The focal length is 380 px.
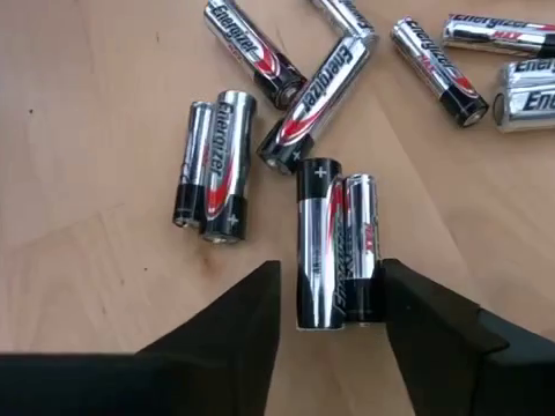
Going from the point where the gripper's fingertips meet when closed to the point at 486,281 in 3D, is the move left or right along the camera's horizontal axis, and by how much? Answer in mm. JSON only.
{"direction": "right", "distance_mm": 40}

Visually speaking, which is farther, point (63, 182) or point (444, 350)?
point (63, 182)

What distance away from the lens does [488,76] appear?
0.12 metres

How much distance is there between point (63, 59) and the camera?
0.15m

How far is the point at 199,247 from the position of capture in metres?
0.12

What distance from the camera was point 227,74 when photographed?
0.14 m

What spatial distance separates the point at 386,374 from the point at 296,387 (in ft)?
0.08

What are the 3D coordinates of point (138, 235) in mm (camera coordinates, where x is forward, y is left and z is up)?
(124, 45, -9)

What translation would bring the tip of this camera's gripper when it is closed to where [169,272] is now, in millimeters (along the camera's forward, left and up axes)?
(10, 51, 0)

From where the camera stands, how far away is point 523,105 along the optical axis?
0.340ft

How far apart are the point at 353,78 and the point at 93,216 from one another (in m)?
0.10

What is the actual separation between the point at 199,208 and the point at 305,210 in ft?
0.11

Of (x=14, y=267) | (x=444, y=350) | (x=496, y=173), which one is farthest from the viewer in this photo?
(x=14, y=267)

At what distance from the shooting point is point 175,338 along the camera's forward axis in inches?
2.48

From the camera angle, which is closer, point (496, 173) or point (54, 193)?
point (496, 173)

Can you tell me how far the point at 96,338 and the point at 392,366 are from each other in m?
0.09

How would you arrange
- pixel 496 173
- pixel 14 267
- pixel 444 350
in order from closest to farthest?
1. pixel 444 350
2. pixel 496 173
3. pixel 14 267

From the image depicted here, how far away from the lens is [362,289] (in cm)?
9.9

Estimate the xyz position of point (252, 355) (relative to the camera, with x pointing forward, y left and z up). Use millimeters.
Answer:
(69, 4, -27)

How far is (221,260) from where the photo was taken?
0.12m

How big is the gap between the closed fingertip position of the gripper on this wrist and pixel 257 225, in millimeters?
29

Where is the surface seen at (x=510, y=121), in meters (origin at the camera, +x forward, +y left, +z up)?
(0.106, -0.069, 0.026)

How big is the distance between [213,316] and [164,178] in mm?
70

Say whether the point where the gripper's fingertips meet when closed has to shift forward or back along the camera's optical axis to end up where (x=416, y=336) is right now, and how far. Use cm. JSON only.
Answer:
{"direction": "back", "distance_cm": 2.8}

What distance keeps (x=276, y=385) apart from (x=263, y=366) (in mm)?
29

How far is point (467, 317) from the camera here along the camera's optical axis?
6.8cm

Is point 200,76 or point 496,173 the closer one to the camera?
point 496,173
